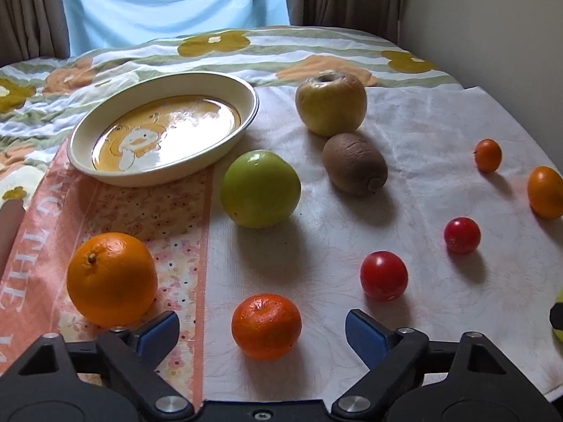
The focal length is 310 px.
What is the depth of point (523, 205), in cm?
24.6
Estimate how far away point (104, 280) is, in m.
0.160
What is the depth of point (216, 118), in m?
0.316
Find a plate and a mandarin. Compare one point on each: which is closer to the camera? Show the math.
Plate: at (203, 81), depth: about 34.0 cm
Mandarin: at (266, 326), depth: about 15.9 cm
Depths: 15.9 < 34.0
Closer: mandarin
